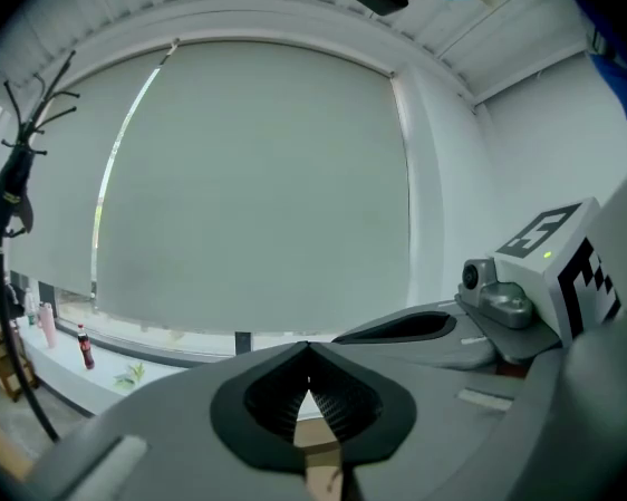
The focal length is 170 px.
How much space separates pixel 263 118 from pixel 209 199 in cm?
52.9

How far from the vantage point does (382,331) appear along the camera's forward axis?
0.399 feet

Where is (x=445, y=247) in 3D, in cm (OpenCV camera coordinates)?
(71.5, -2.7, 78.0)

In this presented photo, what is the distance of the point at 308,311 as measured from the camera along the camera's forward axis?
78.2 centimetres

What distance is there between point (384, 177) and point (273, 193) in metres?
0.67

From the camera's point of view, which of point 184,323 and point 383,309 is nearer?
point 184,323

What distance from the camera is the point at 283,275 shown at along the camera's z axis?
76.3cm

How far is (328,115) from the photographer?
877mm

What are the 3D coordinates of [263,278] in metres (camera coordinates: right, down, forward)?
(-0.226, 0.126, 0.737)

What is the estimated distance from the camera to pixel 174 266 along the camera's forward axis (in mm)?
628

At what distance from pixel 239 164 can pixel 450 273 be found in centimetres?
122.2

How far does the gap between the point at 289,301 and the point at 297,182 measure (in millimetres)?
583

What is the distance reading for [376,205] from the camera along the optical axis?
927mm

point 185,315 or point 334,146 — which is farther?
point 334,146

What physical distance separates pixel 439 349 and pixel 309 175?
0.88 m

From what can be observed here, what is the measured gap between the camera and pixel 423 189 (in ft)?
3.06

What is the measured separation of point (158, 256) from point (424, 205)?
4.806 feet

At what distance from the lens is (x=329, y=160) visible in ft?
2.83

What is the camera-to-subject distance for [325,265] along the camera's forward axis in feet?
2.69

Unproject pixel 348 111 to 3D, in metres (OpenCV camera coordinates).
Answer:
(0.230, -0.912, 0.920)
